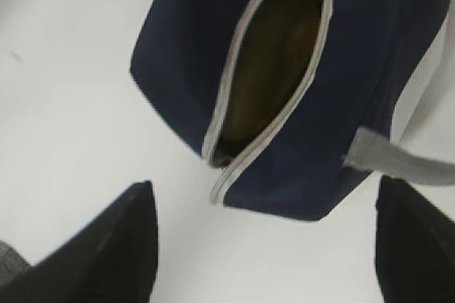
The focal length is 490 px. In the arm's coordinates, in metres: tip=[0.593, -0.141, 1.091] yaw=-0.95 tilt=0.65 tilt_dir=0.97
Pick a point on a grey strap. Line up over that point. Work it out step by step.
Grey strap: at (373, 154)
Where the gripper would land: (326, 206)
Gap right in the image ≈ 0.024 m
Gap up in the image ≈ 0.026 m
Image right, in the arm's axes = (cos(yaw), sin(yaw)) = (cos(-0.95), sin(-0.95)) = (0.582, -0.813)
Image up, in the arm's axes = (-sin(yaw), cos(yaw)) = (0.813, 0.582)
Move = gap right * image right + gap up * image up = 0.024 * (0.582, -0.813) + 0.026 * (0.813, 0.582) = (0.035, -0.004) m
Target = tip + move = (0.593, -0.141) + (0.035, -0.004) = (0.628, -0.145) m
Distance to move = sqrt(0.035^2 + (-0.004)^2) = 0.035 m
Lined up already (within 0.02 m)? 0.035 >= 0.02, so no
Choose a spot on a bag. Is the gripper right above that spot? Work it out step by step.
Bag: at (319, 54)
Where the gripper would land: (326, 206)
Gap right in the image ≈ -0.001 m
Gap up in the image ≈ 0.082 m
Image right, in the arm's axes = (cos(yaw), sin(yaw)) = (cos(-0.95), sin(-0.95)) = (0.582, -0.813)
Image up, in the arm's axes = (-sin(yaw), cos(yaw)) = (0.813, 0.582)
Move = gap right * image right + gap up * image up = -0.001 * (0.582, -0.813) + 0.082 * (0.813, 0.582) = (0.066, 0.049) m
Target = tip + move = (0.593, -0.141) + (0.066, 0.049) = (0.659, -0.092) m
Distance to move = sqrt(0.066^2 + 0.049^2) = 0.082 m
Lined up (within 0.02 m)? 0.082 >= 0.02, so no
